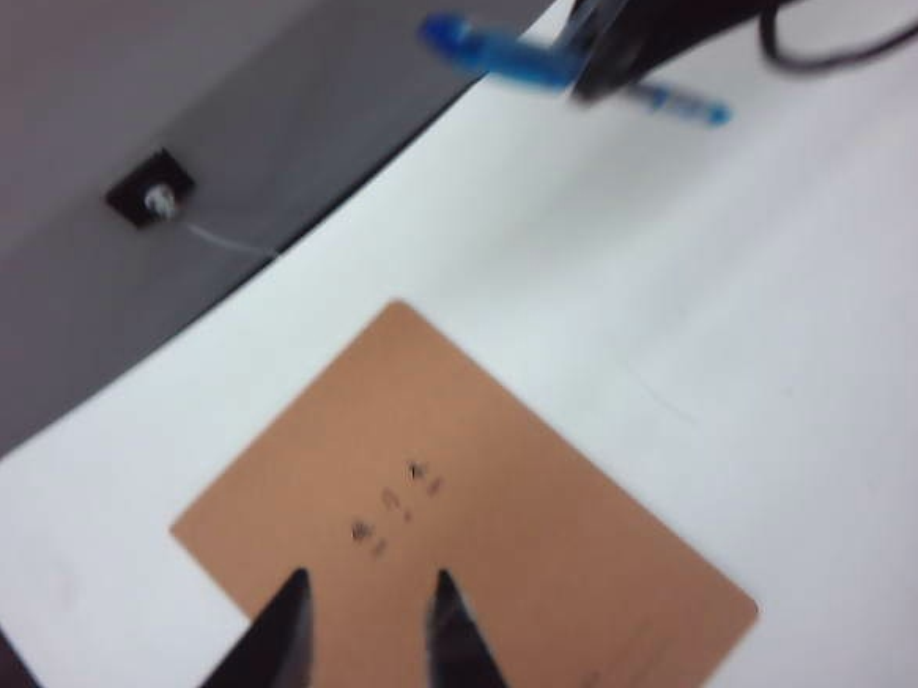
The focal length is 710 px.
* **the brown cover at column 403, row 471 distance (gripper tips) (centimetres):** 29.9
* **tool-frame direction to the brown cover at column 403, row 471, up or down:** down
